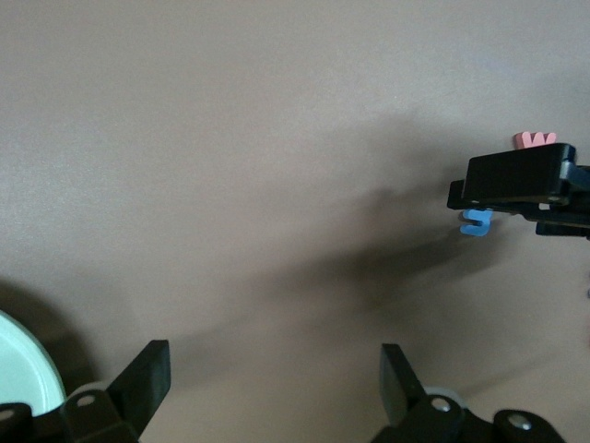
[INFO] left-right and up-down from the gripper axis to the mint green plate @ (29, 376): left 7.2 in / down 2.1 in
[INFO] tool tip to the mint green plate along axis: 3.4 in
